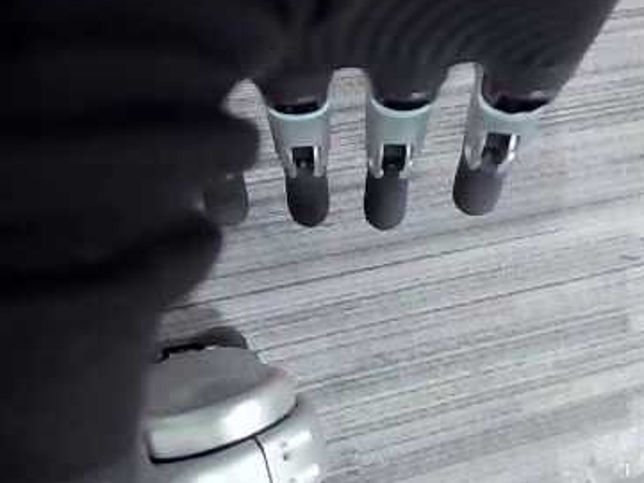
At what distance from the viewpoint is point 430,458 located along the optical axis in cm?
60.5

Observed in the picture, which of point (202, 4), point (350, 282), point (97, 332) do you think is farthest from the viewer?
point (350, 282)

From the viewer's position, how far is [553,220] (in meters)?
0.643

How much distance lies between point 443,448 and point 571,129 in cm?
38.7

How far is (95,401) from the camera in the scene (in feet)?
0.356

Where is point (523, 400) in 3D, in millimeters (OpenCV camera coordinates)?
(226, 179, 631)

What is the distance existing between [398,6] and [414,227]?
0.534m

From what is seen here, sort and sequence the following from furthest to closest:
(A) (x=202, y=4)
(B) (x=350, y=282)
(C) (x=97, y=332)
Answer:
(B) (x=350, y=282) → (C) (x=97, y=332) → (A) (x=202, y=4)

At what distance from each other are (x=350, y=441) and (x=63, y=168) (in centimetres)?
55.3

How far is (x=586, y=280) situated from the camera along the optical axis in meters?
0.649

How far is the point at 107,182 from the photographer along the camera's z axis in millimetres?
89

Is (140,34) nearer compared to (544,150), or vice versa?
(140,34)

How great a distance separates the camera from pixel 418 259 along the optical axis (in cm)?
60.9

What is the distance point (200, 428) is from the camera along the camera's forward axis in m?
0.243

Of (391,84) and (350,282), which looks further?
(350,282)

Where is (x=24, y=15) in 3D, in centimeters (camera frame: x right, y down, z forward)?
(-3.8, -2.9, 7.3)

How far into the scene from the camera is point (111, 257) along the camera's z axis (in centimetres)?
9.4

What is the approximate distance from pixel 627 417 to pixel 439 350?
245 mm

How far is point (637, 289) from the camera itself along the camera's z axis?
662 millimetres

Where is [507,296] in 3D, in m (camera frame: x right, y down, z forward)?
(0.206, 0.062, 0.630)

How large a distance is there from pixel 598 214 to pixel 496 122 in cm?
58.2

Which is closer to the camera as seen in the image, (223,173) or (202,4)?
(202,4)
